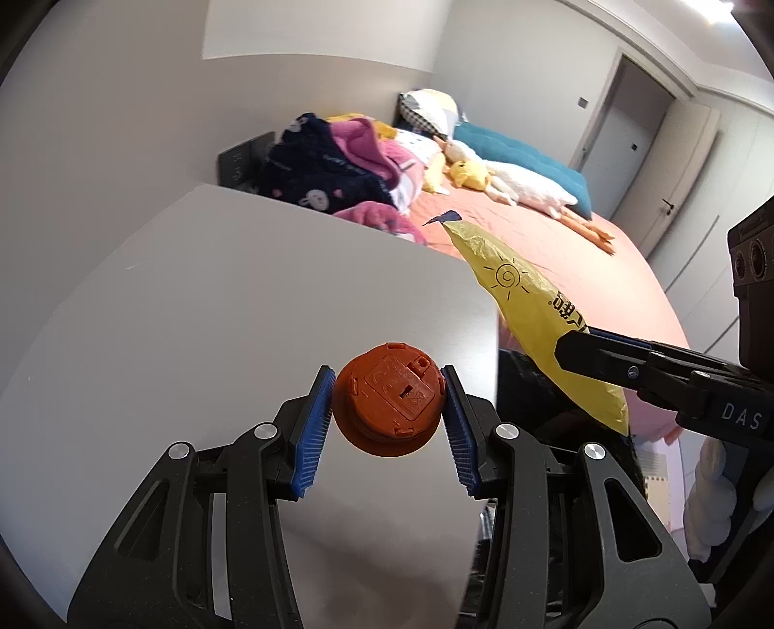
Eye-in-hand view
need width of the orange plastic cap Answer: ~4.3 cm
If I'm looking through this camera, how far away is the pale grey bench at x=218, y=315? Answer: ~25.3 cm
